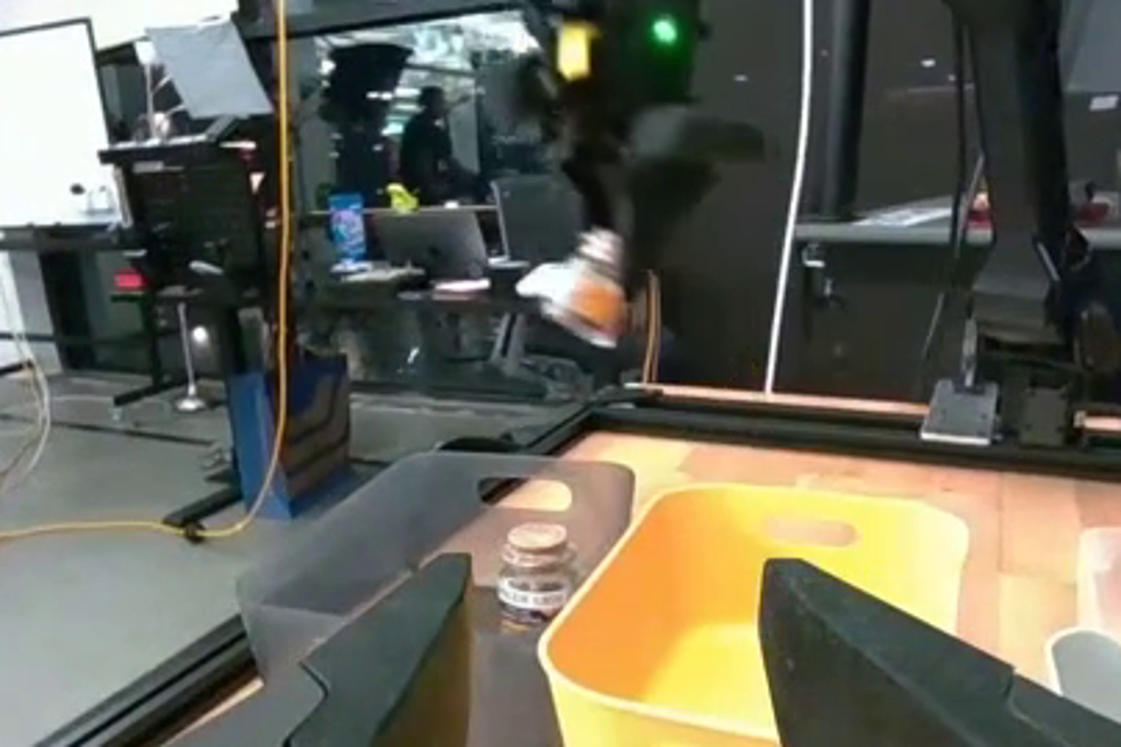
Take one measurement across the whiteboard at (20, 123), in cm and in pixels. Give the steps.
Physical size ≈ 74.9 cm
Edges: (5, 35), (37, 224)
Apparent size = sqrt((37 - 5)^2 + (224 - 35)^2) = 192 px
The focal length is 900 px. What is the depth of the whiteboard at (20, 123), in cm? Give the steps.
Distance from the camera = focal length * physical size / apparent size = 900 * 74.9 / 192 = 351.1 cm
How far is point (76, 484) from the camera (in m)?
3.324
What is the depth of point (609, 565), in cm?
38.3
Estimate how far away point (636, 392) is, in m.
0.900
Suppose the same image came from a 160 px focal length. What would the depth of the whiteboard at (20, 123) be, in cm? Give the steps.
Distance from the camera = focal length * physical size / apparent size = 160 * 74.9 / 192 = 62.4 cm
